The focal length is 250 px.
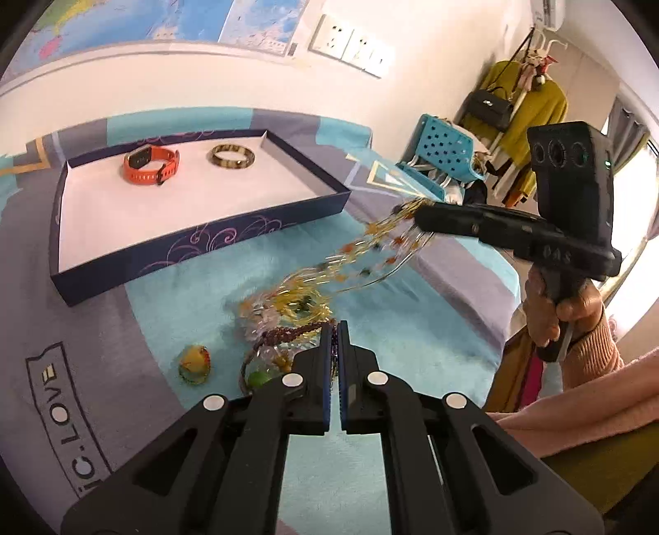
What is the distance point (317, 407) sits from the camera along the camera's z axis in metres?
0.068

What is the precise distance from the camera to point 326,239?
0.252 meters

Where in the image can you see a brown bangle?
[232, 157]

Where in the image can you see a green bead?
[258,379]

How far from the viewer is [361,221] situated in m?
0.302

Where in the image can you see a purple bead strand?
[288, 333]

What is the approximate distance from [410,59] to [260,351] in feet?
2.562

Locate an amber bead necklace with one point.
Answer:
[371, 251]

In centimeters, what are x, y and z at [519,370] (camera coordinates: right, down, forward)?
(77.9, 43.7, 76.4)

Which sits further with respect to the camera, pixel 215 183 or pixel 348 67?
pixel 348 67

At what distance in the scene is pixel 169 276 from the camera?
155 mm

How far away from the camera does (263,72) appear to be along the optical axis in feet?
1.099

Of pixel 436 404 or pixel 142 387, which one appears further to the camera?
pixel 142 387

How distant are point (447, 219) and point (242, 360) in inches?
5.97

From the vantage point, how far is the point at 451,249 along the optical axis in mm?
347

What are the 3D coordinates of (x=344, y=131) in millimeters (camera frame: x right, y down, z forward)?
(31, -325, 554)

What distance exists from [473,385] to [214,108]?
1.651 ft

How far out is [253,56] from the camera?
11.78 inches

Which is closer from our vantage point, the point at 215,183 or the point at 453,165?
the point at 215,183

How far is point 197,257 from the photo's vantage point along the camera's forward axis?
17.6 centimetres

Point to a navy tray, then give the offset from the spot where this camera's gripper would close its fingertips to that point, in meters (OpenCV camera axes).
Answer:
[198, 243], offset (-0.098, -0.051, 0.037)

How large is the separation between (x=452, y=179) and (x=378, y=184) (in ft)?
1.982

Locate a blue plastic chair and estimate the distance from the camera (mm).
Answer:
(443, 152), 783 mm
